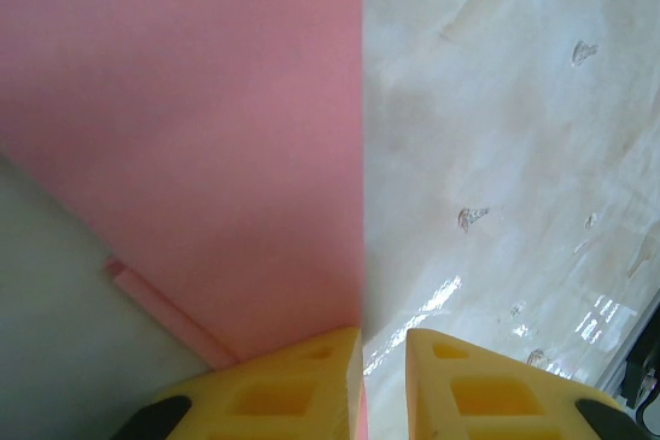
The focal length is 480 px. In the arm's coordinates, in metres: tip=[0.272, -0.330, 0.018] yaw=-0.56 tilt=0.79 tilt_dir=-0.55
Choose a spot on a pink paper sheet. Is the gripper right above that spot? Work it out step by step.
Pink paper sheet: pixel (181, 24)
Where the gripper would land: (366, 337)
Offset right in the picture ≈ -0.028 m
Offset up in the picture ≈ 0.063 m
Picture right, in the arm's axes = (cos(yaw), sin(yaw)) = (cos(-0.56), sin(-0.56)) = (0.847, -0.531)
Picture up, in the arm's axes = (-sin(yaw), cos(yaw)) = (0.531, 0.847)
Move = offset right × picture right + offset up × picture up = -0.028 × (0.847, -0.531) + 0.063 × (0.531, 0.847) = (0.010, 0.068) m
Target = tip + move = (0.272, -0.330) + (0.010, 0.068) = (0.282, -0.262) m
Distance to move = √(0.010² + 0.068²) = 0.069 m
Lined up (within 0.02 m)? 0.069 ≥ 0.02, so no
